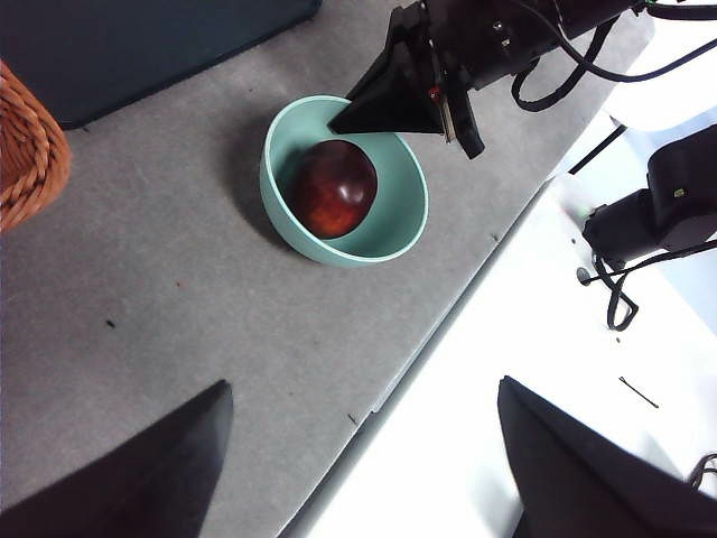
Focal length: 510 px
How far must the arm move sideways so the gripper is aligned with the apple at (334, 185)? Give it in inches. Roughly 0.8 inches left.
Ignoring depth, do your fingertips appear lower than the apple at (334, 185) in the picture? Yes.
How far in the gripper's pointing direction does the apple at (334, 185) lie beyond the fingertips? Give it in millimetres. 212 millimetres ahead.
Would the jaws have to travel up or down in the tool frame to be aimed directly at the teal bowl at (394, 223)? You'd move down.
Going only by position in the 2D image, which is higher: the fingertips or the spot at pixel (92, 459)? The fingertips are higher in the 2D image.
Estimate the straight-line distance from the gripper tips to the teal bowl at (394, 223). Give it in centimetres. Something like 25.0 centimetres.
